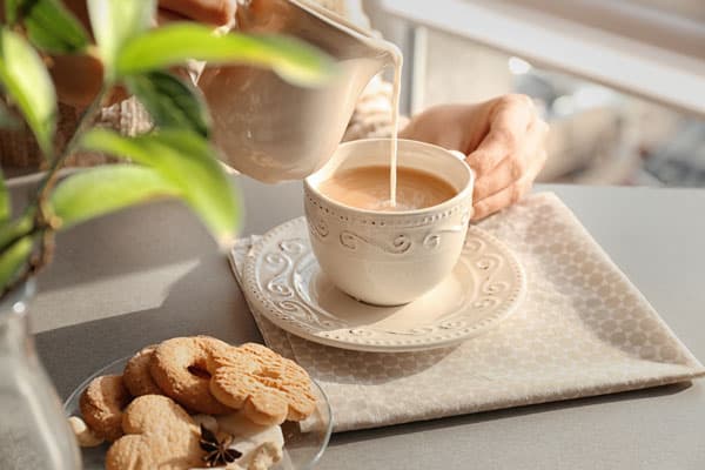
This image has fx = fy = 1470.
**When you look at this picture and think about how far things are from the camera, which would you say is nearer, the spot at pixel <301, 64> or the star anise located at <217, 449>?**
the spot at pixel <301, 64>

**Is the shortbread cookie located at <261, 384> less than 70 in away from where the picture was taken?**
yep

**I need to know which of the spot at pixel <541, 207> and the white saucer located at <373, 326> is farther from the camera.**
the spot at pixel <541, 207>

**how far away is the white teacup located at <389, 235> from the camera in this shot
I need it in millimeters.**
~838 mm

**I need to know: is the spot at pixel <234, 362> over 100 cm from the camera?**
nope

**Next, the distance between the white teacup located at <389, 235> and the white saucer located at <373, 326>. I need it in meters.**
~0.06 m

